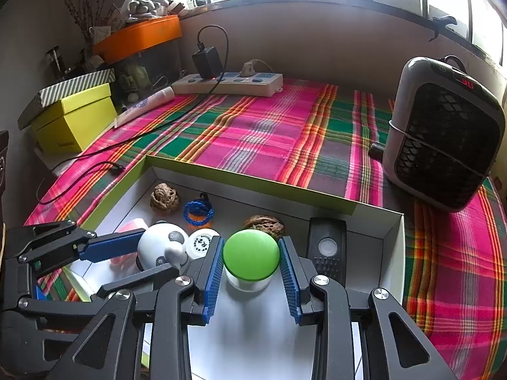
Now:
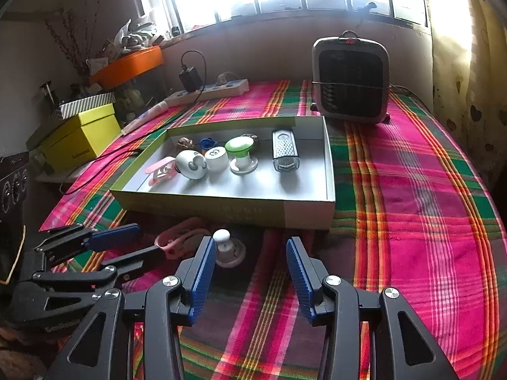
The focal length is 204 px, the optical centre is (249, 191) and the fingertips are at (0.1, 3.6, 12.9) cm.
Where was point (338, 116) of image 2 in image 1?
[410, 191]
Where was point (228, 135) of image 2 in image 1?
[234, 198]
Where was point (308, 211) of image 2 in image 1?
out of view
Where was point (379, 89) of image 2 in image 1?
[479, 176]
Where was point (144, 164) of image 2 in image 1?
[114, 207]
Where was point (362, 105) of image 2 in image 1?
[448, 189]
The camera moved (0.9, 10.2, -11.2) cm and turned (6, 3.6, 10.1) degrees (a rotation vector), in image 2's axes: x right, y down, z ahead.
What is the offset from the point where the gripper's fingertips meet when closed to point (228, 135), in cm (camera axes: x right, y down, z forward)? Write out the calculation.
Same point in image 1: (234, 198)
Lens distortion: small
With the camera's turn undone = (234, 198) rotated by (-6, -3.6, -10.1) degrees = (224, 223)
Disparity in y = 223 - 135 = 88 px
Pixels from centre = 223 - 191 = 32 px
Depth = (focal length * move down - pixels from centre * move ahead) / disparity = (204 * 10.2 - 32 * (-11.2)) / 88 = (2080.8 - (-358.4)) / 88 = 2439.2 / 88 = 27.7 cm
Right of the camera ~ -2.9 cm
Down from the camera ~ -7.8 cm
Offset = (right, down, depth) - fingertips = (-2.9, -7.8, 27.7) - (0.1, 3.6, 12.9) = (-3.0, -11.4, 14.8) cm
Would closing now pinch that exact spot? no
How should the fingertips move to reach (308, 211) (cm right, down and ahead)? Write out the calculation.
Same point in image 1: out of view, so can't triangulate
Estimated depth ~ 14.4 cm
Right of the camera ~ 4.3 cm
Down from the camera ~ 1.5 cm
Offset = (right, down, depth) - fingertips = (4.3, 1.5, 14.4) - (0.1, 3.6, 12.9) = (4.2, -2.1, 1.5) cm
Would closing now pinch that exact spot? no
